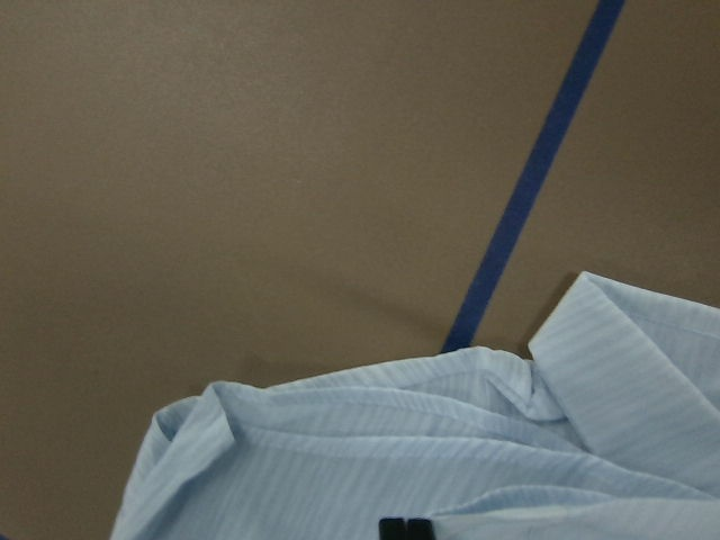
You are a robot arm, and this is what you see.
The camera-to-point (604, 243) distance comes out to 20.7 cm.
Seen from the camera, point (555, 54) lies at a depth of 21.2 cm.
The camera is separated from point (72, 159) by 23.5 cm.
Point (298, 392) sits 21.9 cm from the camera.
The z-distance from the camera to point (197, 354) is 22.7 cm.
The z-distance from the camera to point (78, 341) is 23.3 cm.
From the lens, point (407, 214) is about 21.8 cm away.
